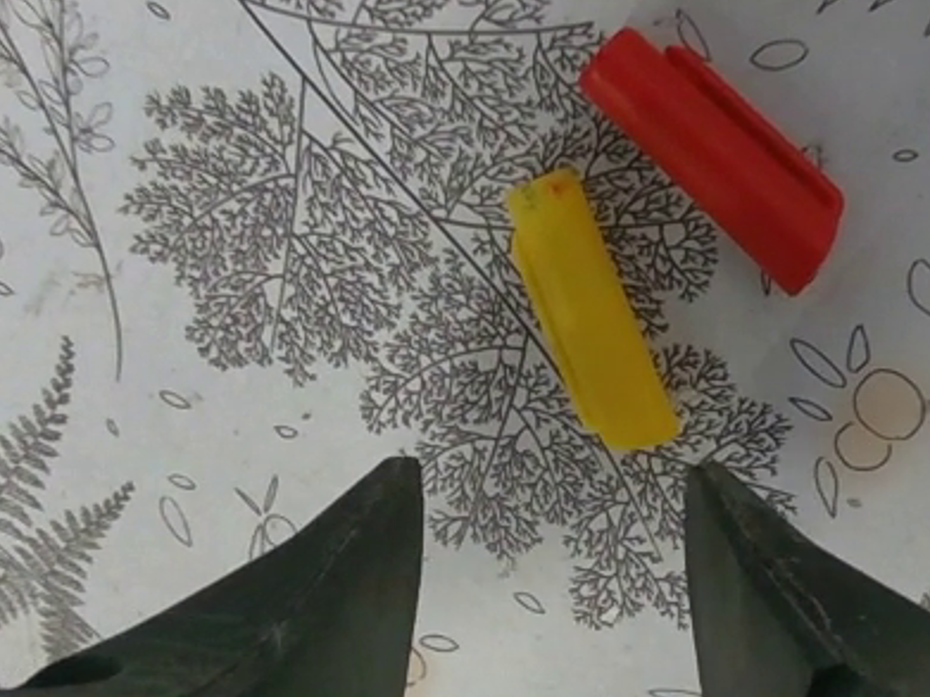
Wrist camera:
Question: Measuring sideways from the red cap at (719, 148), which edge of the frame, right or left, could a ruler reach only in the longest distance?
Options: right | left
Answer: left

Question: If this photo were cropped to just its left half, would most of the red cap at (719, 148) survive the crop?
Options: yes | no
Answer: no

